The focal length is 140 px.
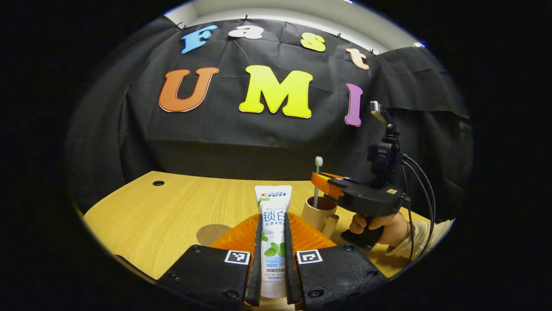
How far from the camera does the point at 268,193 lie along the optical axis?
0.156 m

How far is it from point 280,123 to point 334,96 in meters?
0.372

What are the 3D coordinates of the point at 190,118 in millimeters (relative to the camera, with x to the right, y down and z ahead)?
(-358, -195, 489)

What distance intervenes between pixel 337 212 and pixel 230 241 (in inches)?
16.30

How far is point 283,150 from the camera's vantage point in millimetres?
615

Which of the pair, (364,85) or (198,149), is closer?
(198,149)

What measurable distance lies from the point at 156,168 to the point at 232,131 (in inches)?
16.73

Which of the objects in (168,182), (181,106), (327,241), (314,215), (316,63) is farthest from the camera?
(316,63)

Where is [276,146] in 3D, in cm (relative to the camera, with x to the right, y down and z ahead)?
(0.9, -6.1, 60.5)

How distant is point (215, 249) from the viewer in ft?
0.204

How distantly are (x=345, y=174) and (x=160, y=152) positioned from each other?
3.121 ft

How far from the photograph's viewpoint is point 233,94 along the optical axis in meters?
0.529

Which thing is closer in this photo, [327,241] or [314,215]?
[327,241]

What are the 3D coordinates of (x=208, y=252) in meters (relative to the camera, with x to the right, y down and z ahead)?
(-0.041, 0.065, 0.058)

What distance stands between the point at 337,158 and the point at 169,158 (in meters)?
0.827

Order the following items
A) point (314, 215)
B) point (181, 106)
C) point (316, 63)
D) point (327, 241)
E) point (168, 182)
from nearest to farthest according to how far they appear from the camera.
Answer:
point (327, 241) < point (314, 215) < point (168, 182) < point (181, 106) < point (316, 63)

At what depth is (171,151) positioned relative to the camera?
0.477m

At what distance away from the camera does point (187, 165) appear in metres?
0.508

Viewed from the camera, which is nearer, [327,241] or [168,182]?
[327,241]

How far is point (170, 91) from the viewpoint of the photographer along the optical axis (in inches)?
17.20

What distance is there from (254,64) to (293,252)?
2.482 ft

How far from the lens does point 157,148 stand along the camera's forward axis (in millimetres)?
452

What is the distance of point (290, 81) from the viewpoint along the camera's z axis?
57.6 cm
